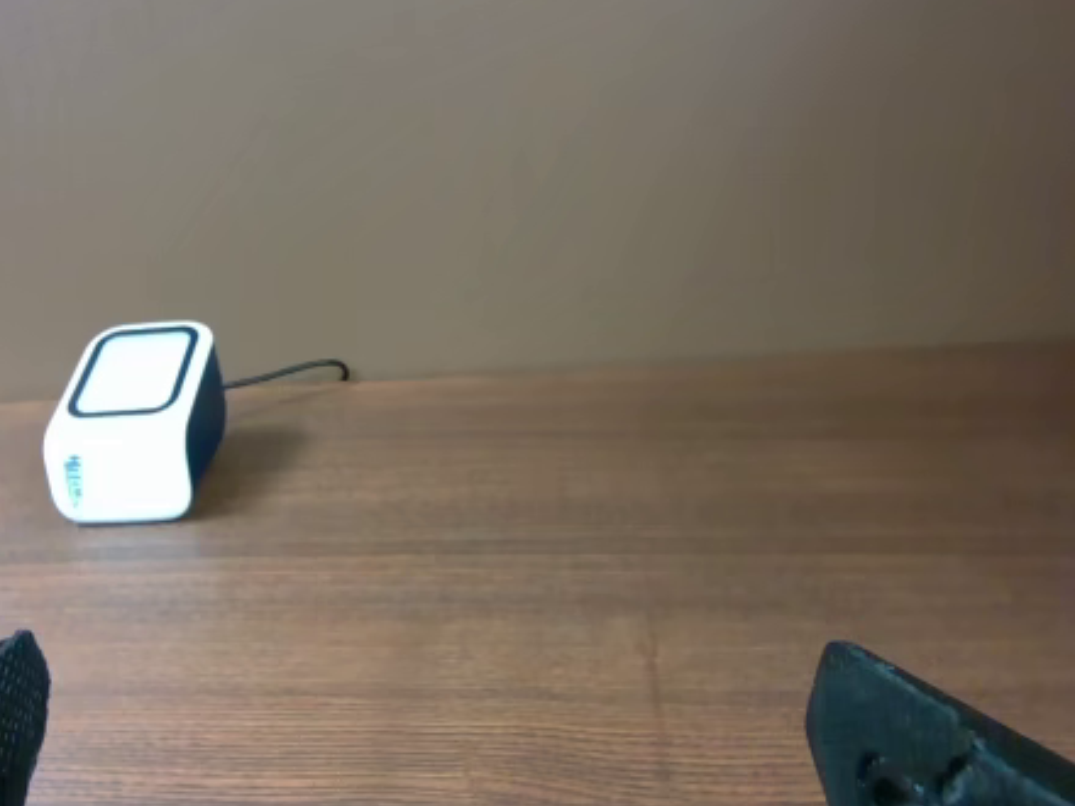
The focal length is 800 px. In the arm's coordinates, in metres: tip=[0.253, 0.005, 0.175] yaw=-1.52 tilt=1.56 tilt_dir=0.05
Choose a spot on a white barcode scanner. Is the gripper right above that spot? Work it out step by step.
White barcode scanner: pixel (133, 435)
Where the gripper would land: below the picture
Offset right in the picture: about -0.187 m
Offset up in the picture: about 0.336 m
Picture right, in the arm's axes = (cos(yaw), sin(yaw)) = (cos(-1.52), sin(-1.52)) = (0.051, -0.999)
Picture up, in the arm's axes = (-sin(yaw), cos(yaw)) = (0.999, 0.051)
Move = offset right * picture right + offset up * picture up = -0.187 * (0.051, -0.999) + 0.336 * (0.999, 0.051) = (0.326, 0.204) m
Target = tip + move = (0.253, 0.005) + (0.326, 0.204) = (0.579, 0.209) m
Distance to move = sqrt(0.326^2 + 0.204^2) = 0.385 m
Lined up (within 0.02 m)? 0.385 >= 0.02, so no
